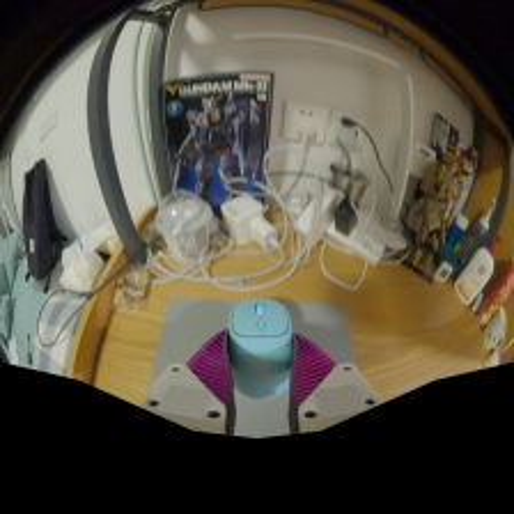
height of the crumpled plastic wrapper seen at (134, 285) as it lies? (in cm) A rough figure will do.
It stands 2 cm high.
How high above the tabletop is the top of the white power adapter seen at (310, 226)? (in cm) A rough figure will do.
It reaches 11 cm.
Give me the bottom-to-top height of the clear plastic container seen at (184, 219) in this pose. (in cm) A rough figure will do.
Its top is 10 cm up.
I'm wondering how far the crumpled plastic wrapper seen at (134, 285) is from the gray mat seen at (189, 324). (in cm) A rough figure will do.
Best guess: 12 cm.
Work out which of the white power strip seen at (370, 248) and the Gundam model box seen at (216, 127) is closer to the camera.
It looks like the Gundam model box is nearer.
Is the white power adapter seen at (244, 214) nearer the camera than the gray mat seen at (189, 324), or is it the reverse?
The nearer one is the gray mat.
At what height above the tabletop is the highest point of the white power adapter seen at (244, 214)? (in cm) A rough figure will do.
Its top is 6 cm up.
